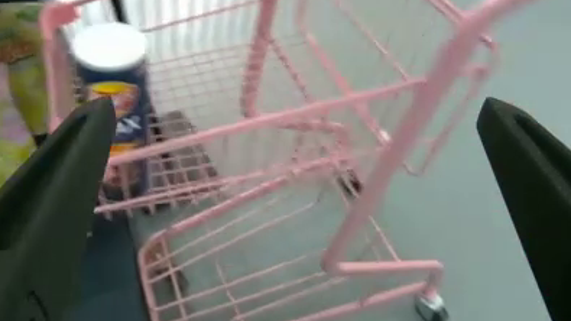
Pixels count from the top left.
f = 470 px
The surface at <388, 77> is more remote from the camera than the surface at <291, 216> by 0.44 m.
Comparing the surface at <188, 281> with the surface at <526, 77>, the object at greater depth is the surface at <526, 77>.
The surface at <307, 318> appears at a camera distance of 1.00 m.
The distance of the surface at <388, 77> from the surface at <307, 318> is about 0.97 m.
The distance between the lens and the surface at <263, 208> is 1.26 m.
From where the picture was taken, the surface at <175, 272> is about 1.12 m away.
